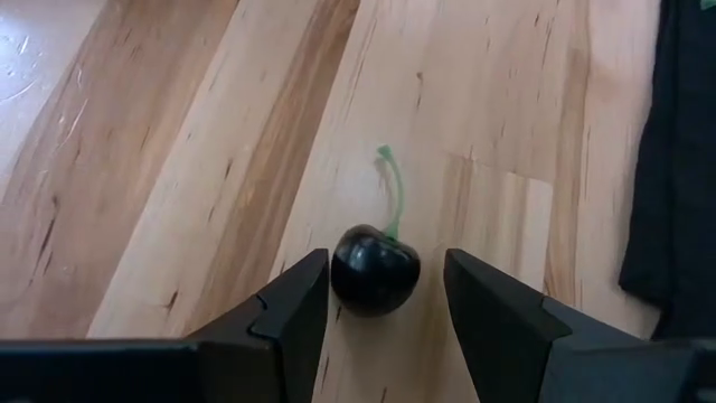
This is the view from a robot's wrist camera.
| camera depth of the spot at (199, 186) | 120mm |
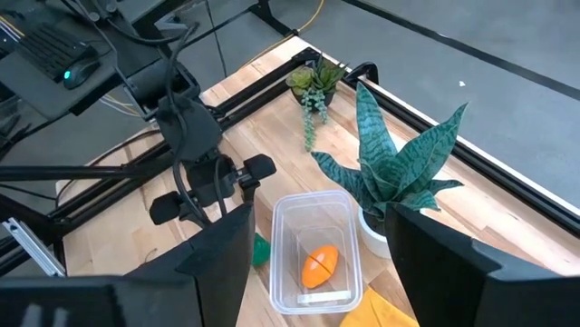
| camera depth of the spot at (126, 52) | 339mm |
